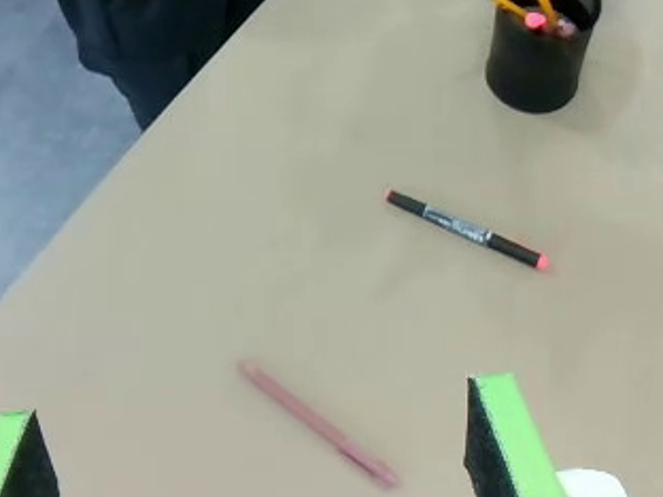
Tell me the distance from the viewpoint to the black pen at x=470, y=230.
A: 40 centimetres B: 59 centimetres
B
What's the distance to the holder at x=540, y=45 from the camera position?
A: 223 centimetres B: 55 centimetres C: 446 centimetres D: 111 centimetres
B
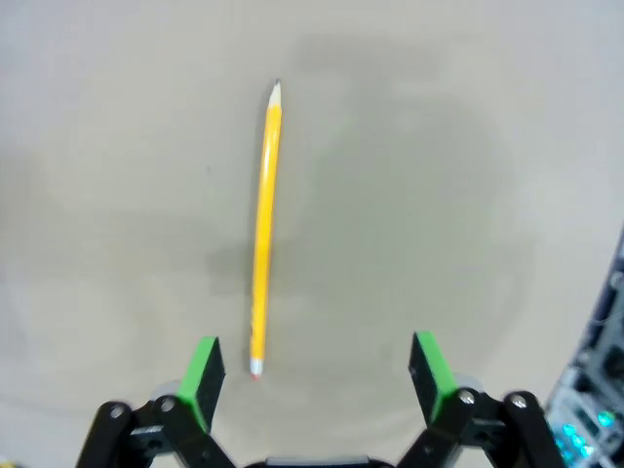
Tell me the distance from the viewpoint to the spot at x=44, y=98.
A: 15 centimetres B: 22 centimetres
A
What's the distance to the yellow pencil at x=264, y=224 from the camera position?
A: 6 centimetres B: 11 centimetres C: 18 centimetres D: 32 centimetres
C
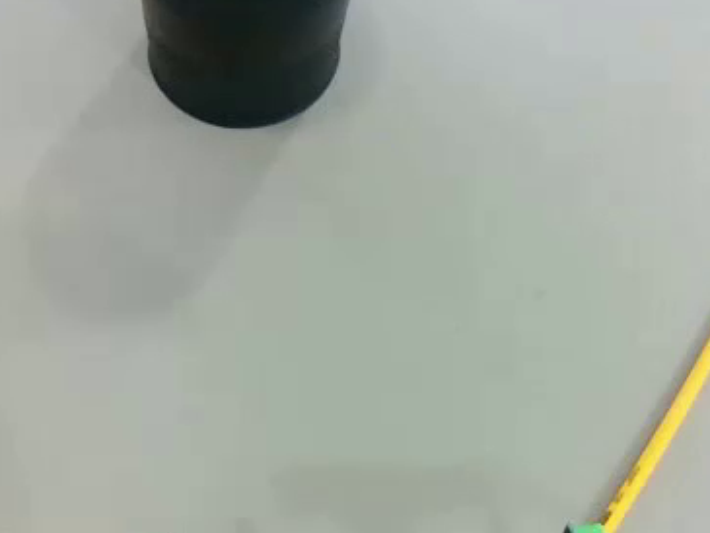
Tell me the distance from the viewpoint to the tan table at x=382, y=353.
A: 6 centimetres B: 58 centimetres C: 27 centimetres D: 12 centimetres
C
What's the distance to the spot at x=84, y=111 from the camera position?
A: 28 centimetres B: 19 centimetres
A
